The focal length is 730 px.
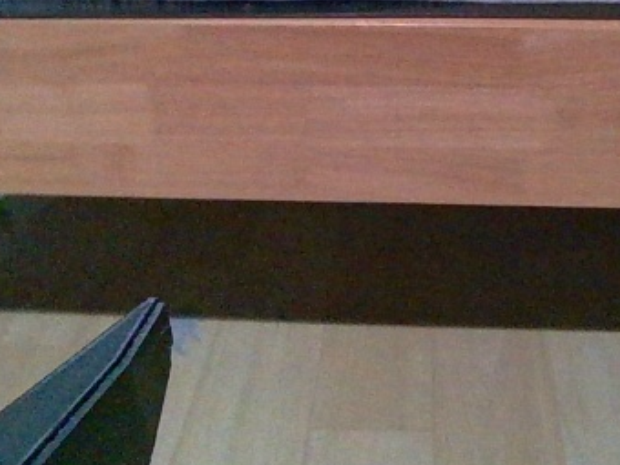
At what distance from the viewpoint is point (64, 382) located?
87 millimetres

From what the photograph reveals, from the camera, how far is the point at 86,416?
0.271 ft

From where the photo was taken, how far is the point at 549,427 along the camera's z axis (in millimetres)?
721

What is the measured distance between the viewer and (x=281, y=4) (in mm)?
554

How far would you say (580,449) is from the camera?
2.292 ft

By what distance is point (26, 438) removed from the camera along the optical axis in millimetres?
78

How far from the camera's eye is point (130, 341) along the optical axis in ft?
0.306

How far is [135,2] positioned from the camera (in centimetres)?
57.0

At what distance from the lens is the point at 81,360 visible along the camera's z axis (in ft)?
0.298
